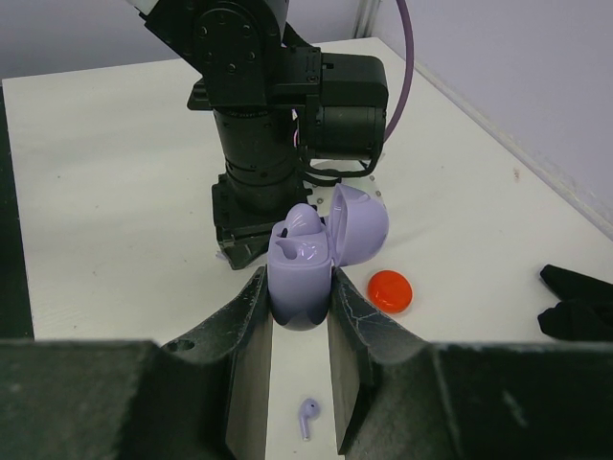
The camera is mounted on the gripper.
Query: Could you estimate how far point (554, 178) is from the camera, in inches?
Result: 22.8 in from the camera.
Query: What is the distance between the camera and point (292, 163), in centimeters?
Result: 29.8 cm from the camera.
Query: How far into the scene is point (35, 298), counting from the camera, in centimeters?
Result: Estimated at 36.0 cm.
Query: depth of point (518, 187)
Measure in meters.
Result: I'd say 0.572 m.
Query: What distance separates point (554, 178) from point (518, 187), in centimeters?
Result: That's roughly 6.2 cm.
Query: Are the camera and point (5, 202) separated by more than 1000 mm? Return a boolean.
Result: false
